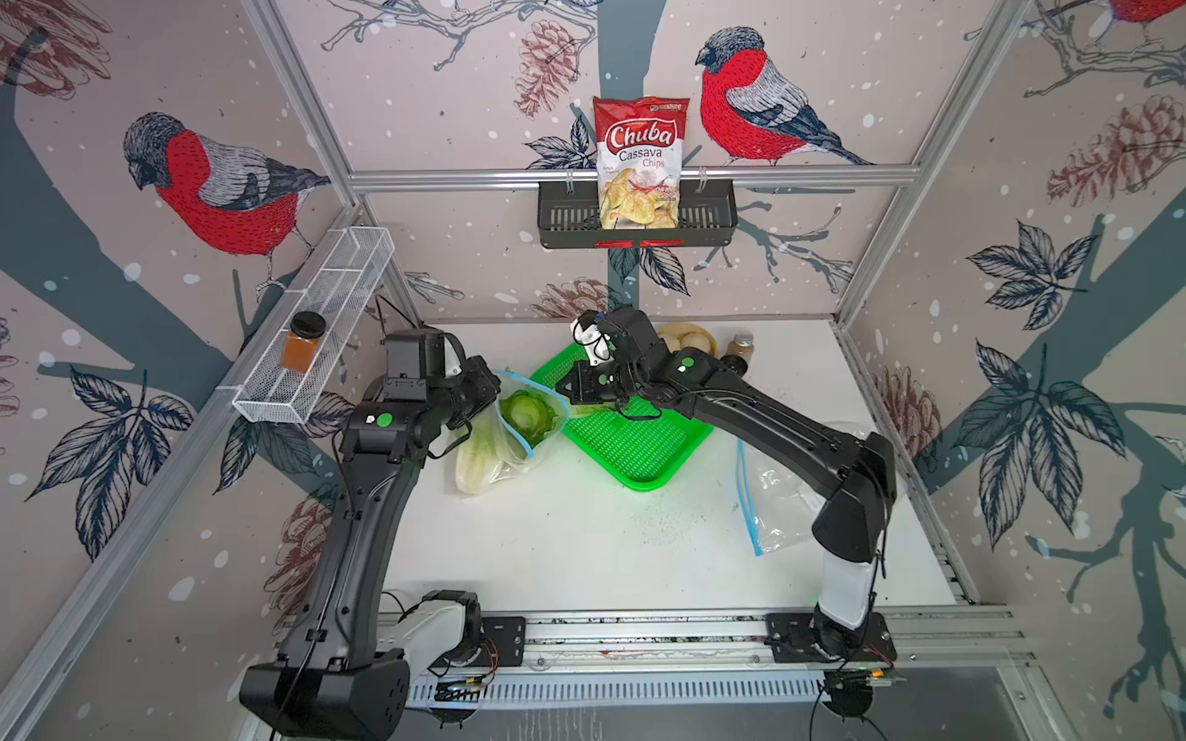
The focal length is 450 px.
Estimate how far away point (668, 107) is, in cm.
85.9
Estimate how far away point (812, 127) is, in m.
0.911
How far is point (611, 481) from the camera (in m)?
0.855
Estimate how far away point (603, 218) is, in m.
0.909
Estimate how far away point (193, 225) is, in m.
0.628
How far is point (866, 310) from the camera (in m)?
1.186
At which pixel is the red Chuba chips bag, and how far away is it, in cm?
(640, 142), 86.2 cm
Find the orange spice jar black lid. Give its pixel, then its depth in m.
(303, 339), 0.665 m
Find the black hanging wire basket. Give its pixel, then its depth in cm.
(568, 212), 96.6 cm
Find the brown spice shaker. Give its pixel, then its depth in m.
(742, 345), 1.044 m
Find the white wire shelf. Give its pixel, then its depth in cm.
(334, 283), 87.2 cm
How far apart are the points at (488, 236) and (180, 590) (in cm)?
83.4
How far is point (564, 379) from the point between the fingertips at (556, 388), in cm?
3.2
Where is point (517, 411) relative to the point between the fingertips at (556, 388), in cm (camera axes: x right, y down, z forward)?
-7.8, 4.7, 6.1
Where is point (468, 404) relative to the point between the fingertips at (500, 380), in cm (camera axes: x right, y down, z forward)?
-1.4, 2.7, -12.1
